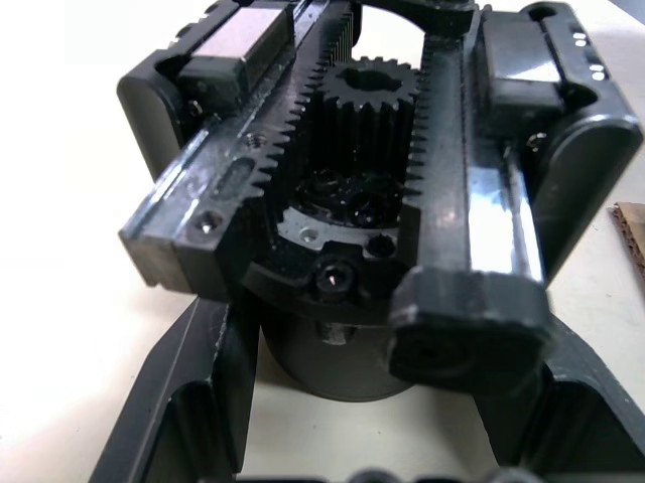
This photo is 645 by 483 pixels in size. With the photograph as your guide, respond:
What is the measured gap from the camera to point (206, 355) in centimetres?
6.2

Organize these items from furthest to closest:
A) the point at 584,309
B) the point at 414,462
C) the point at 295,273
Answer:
the point at 584,309, the point at 414,462, the point at 295,273

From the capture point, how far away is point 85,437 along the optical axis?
78 mm

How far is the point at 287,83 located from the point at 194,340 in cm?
4.3

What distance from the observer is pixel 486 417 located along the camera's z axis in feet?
0.250

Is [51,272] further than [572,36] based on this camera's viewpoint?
Yes

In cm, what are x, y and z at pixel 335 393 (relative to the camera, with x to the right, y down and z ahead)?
(0.3, 3.1, 7.9)

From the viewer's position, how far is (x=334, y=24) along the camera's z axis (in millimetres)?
68

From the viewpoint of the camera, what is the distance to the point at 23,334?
9.4 centimetres

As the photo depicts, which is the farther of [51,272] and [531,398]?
[51,272]

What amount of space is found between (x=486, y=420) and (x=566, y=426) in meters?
0.018

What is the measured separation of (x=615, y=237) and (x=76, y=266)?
15.3cm

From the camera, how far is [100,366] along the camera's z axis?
88 millimetres

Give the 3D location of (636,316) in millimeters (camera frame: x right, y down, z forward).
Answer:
(77, 19, 96)

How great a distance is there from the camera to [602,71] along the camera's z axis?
0.052 metres

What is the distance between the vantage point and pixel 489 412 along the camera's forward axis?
7.3 centimetres

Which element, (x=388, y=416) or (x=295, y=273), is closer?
(x=295, y=273)

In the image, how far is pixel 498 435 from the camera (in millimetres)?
70

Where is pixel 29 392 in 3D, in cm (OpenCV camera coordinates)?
(-6.3, 3.3, 8.4)

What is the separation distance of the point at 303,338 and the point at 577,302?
0.075 m

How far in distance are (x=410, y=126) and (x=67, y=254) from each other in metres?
0.101

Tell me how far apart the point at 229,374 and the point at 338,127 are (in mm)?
43

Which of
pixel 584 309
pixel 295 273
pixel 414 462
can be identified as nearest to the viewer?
pixel 295 273
